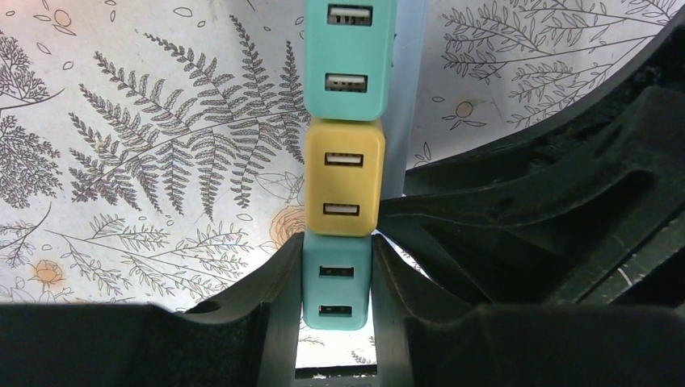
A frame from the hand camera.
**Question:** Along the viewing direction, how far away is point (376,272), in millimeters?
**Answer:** 111 millimeters.

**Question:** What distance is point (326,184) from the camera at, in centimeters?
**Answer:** 11.6 centimeters.

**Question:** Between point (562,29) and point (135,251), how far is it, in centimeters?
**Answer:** 26.4 centimeters.

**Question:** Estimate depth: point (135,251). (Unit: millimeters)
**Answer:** 217 millimeters.

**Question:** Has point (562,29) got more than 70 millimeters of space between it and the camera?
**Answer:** Yes.

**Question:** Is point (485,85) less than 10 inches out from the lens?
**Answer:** Yes.

